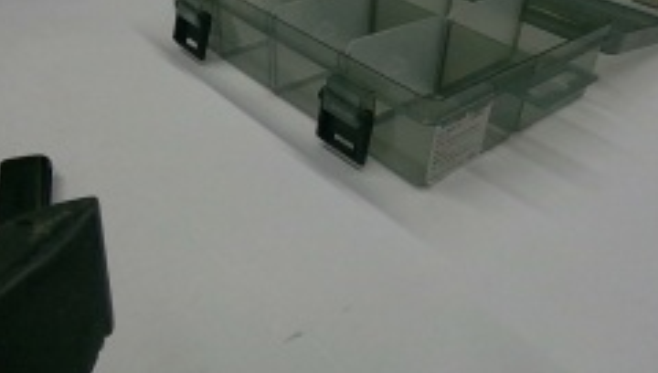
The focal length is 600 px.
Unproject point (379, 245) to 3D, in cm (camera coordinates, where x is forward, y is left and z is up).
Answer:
(21.1, -1.8, -2.1)

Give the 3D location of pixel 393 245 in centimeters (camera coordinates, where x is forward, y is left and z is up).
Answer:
(21.2, -2.3, -2.1)

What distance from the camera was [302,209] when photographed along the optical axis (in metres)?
0.226

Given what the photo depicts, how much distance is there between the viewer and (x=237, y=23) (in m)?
0.288

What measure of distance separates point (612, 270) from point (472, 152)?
7.2 centimetres

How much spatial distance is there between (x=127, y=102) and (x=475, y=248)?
17.3 centimetres

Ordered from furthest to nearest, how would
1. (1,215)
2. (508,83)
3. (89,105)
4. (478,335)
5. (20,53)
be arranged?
(20,53) → (89,105) → (508,83) → (1,215) → (478,335)

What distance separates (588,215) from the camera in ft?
0.748

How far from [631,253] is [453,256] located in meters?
0.066

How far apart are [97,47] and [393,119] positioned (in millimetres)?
184

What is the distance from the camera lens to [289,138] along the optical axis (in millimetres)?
263

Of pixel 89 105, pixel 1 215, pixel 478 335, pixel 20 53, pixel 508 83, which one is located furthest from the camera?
pixel 20 53

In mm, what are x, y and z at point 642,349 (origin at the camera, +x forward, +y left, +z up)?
(180, -97, -50)

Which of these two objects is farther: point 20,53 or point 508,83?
point 20,53

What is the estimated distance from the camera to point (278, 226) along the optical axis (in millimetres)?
218

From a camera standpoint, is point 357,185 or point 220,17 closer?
point 357,185

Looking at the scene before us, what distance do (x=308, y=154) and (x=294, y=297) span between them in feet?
0.259

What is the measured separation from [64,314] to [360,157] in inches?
6.84

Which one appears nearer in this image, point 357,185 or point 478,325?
point 478,325

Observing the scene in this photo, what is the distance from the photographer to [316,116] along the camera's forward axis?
0.270 meters

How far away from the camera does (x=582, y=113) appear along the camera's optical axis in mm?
288

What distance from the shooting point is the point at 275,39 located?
0.865 ft

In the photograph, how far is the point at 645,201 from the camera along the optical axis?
0.235 m
